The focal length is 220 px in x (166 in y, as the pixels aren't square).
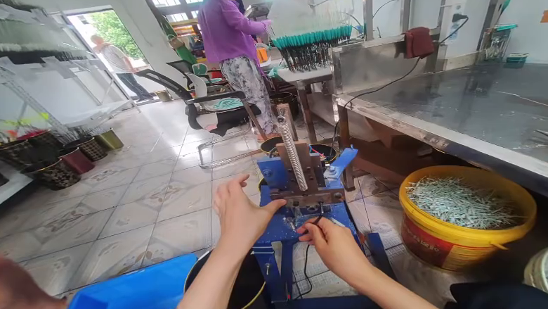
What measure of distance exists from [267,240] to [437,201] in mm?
510

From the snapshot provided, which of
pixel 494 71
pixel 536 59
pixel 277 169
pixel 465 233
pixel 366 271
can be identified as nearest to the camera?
pixel 366 271

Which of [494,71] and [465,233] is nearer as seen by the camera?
[465,233]

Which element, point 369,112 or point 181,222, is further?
point 181,222

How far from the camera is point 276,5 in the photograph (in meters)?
1.10

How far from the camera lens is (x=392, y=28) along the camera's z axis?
1.11 metres

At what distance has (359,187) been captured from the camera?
46.30 inches

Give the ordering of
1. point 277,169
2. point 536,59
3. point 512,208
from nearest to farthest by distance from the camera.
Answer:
point 277,169 → point 512,208 → point 536,59

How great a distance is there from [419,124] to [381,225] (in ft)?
2.31

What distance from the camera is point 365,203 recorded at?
107.0 cm

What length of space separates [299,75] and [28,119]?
2944 mm

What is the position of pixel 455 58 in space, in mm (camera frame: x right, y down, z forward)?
(708, -497, 788)

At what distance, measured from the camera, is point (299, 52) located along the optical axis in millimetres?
1243

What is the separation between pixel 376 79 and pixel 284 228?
746 mm

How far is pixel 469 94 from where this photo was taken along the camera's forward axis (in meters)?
0.88

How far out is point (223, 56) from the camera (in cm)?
149.7

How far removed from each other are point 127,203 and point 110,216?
12.8cm

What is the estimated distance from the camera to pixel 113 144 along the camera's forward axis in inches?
117.96

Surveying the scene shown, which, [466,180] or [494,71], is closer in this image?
[466,180]

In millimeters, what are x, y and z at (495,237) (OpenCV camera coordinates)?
(544, 269, 512)

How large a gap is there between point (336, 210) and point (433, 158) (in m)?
0.92

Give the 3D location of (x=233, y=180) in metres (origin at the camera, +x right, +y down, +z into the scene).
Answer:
(-0.061, 0.052, 0.360)

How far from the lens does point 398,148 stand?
1.15 metres
